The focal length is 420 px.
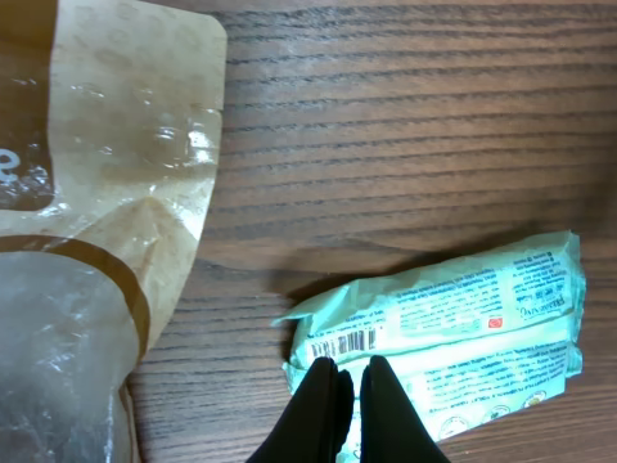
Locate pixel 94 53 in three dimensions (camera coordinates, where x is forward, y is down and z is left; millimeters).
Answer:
(119, -49, 59)

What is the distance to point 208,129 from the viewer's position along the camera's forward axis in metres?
0.128

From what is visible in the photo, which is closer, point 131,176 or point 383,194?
point 131,176

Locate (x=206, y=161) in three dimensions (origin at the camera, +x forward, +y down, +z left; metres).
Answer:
(0.130, -0.021, 0.031)

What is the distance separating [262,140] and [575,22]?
0.133m

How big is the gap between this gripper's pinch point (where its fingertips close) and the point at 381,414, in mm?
29

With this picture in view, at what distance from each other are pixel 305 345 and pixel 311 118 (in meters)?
0.080

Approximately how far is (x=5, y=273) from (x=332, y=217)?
10.3 centimetres

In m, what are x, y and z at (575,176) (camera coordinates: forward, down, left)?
(0.177, -0.024, -0.119)

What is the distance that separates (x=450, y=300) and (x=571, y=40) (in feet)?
0.379

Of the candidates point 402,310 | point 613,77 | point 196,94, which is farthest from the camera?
point 613,77

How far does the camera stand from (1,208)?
0.123 m

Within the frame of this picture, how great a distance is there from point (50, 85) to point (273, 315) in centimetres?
10.2

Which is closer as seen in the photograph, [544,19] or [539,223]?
[544,19]

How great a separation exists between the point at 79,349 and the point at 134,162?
0.059 metres

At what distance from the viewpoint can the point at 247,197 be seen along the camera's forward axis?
14.9cm

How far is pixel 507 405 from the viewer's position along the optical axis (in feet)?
0.540

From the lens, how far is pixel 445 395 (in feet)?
0.515

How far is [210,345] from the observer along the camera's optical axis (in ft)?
0.527

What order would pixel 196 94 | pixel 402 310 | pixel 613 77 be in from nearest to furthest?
pixel 196 94 < pixel 402 310 < pixel 613 77

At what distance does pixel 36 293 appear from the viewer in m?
0.128

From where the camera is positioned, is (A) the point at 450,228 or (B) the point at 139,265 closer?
(B) the point at 139,265

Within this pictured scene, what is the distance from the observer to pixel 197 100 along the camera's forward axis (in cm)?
12.7

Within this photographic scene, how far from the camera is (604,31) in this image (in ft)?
0.529

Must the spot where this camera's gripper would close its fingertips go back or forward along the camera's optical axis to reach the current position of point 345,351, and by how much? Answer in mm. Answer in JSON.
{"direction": "forward", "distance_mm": 54}

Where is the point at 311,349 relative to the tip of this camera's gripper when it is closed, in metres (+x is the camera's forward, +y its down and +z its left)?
(0.054, 0.008, 0.005)

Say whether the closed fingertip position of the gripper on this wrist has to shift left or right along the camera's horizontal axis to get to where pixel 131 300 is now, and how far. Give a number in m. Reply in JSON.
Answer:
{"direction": "left", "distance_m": 0.061}
